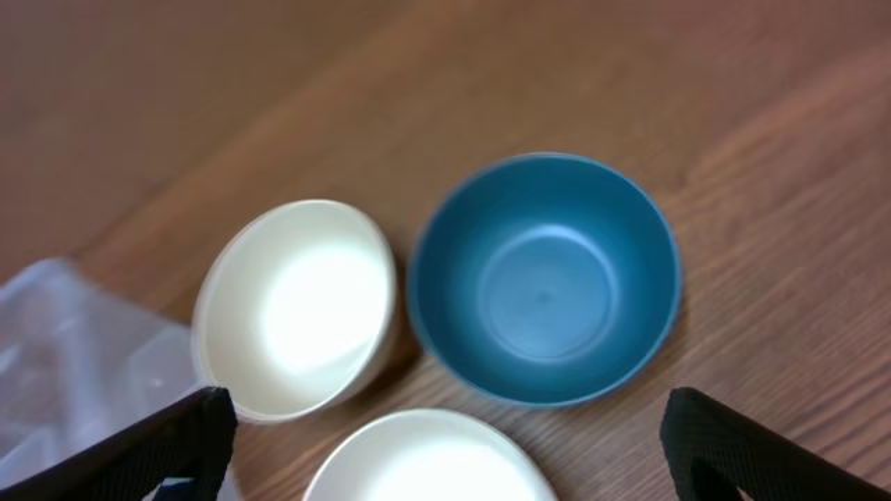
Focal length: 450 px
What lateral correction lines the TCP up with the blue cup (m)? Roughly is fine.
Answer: 0.08 m right
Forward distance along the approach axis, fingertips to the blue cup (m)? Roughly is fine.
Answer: 0.24 m
